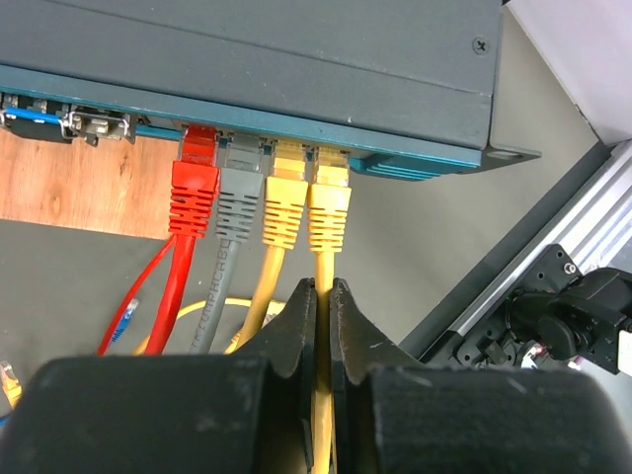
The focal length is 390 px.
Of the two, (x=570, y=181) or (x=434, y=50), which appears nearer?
(x=434, y=50)

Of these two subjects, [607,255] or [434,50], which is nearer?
[434,50]

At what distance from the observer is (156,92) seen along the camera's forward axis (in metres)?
0.09

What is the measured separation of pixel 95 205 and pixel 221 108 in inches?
12.23

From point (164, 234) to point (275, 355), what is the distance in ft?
1.05

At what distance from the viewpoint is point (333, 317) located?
0.10 metres

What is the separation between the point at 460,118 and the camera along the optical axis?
0.11 meters

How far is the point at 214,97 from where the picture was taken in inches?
3.74

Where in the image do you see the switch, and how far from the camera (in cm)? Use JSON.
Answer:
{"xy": [296, 49], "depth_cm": 9.9}

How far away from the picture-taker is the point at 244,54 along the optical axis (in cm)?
9.6

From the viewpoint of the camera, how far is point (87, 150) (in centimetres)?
34.8

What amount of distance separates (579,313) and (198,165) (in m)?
0.36

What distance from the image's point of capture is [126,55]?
0.09 meters

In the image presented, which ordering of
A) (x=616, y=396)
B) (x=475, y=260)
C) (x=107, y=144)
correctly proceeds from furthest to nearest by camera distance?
(x=616, y=396) → (x=475, y=260) → (x=107, y=144)

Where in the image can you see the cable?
(323, 265)

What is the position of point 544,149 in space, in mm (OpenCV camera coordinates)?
(290, -114, 497)

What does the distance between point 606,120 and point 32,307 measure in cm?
72.7

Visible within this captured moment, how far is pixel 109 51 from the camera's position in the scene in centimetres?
8.9

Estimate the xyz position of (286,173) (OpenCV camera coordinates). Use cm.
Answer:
(-1.1, -2.0, 12.3)
